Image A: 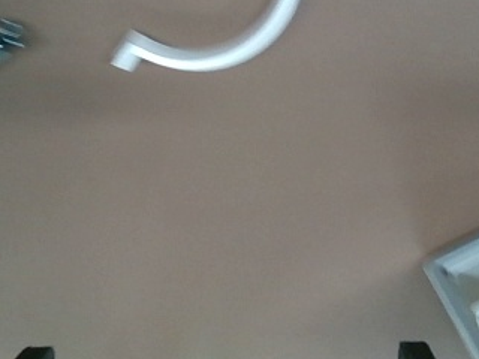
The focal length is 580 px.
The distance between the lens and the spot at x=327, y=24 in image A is 0.46 m.
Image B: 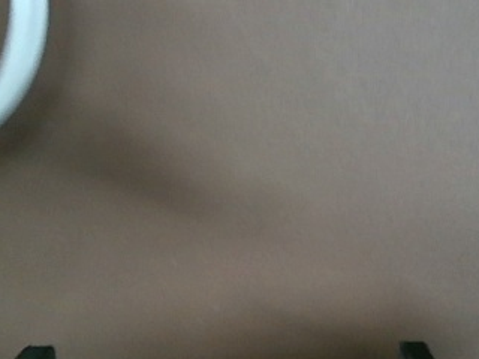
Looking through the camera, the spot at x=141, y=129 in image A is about 0.50 m away.
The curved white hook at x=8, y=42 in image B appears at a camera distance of 0.25 m.
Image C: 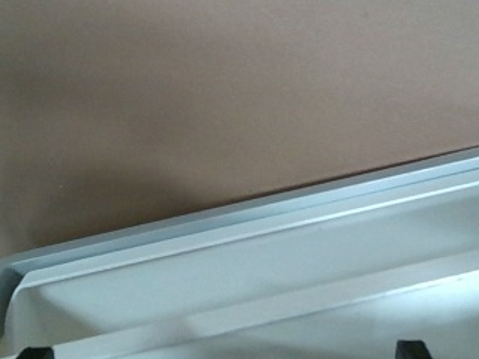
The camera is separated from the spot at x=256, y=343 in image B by 0.31 m.
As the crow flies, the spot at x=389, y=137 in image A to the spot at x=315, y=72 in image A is 0.10 m.
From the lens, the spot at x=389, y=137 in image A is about 0.52 m away.
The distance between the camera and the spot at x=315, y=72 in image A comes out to 0.48 m.
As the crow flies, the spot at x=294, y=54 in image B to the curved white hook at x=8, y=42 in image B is 0.12 m.
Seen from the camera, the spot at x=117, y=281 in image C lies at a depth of 0.26 m.
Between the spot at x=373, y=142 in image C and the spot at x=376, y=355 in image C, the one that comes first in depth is the spot at x=376, y=355 in image C.
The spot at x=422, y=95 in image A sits 0.50 m from the camera.
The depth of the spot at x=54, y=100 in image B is 0.26 m.
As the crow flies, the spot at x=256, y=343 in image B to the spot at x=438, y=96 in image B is 0.15 m.
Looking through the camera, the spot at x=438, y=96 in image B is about 0.27 m away.
